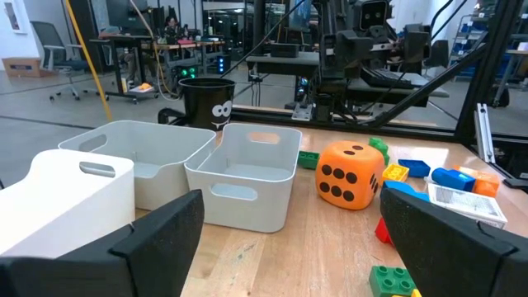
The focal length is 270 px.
Input: how far between the blue block at column 450, row 178 and the yellow block at column 397, row 172
Report lengths in cm. Answer in JSON.
Output: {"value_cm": 9.0}
Input: How wide must the gripper open to fit around the orange die at column 351, row 164? Report lengths in cm. Answer in JSON.
Output: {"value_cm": 9.2}
Input: What's farther from the viewpoint: the blue block at column 450, row 178 or the orange die at column 351, row 164? Answer in JSON.
Output: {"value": "blue block"}
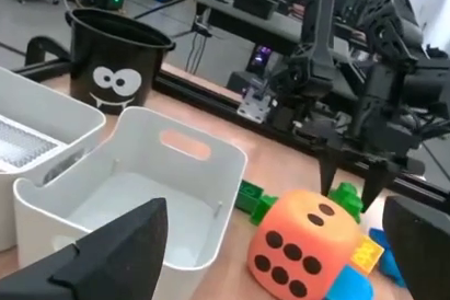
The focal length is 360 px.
Input: how far between the orange die at column 307, row 237 and the yellow block at column 367, row 253
Report lengths in cm. Answer in JSON.
Output: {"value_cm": 14.9}
Input: What's farther from the viewpoint: the white bin at column 146, row 165 or the orange die at column 307, row 237? Answer in JSON.
Output: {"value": "white bin"}
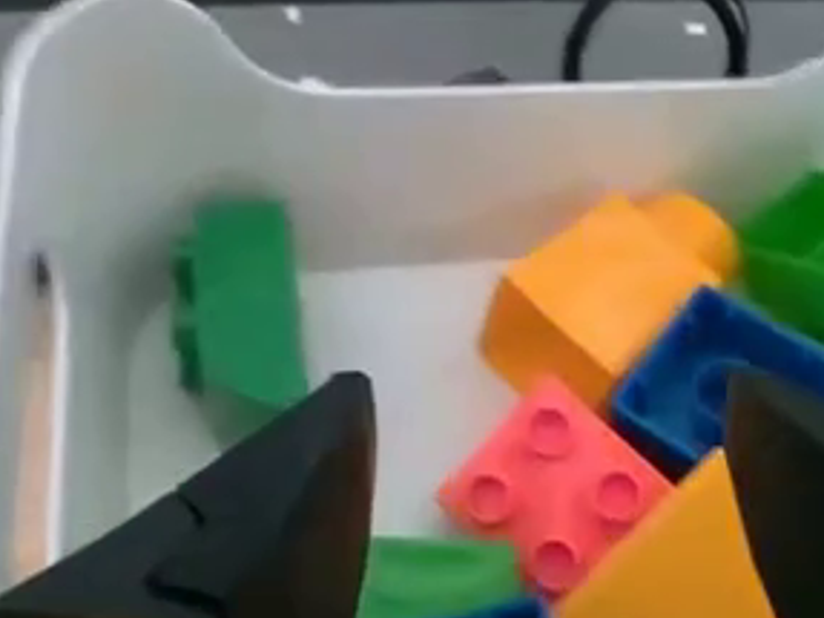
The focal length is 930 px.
Input: how far between the white bin at column 429, row 176 and the orange block at column 595, row 291
Report lengths in cm. Answer in JSON.
Output: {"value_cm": 4.5}
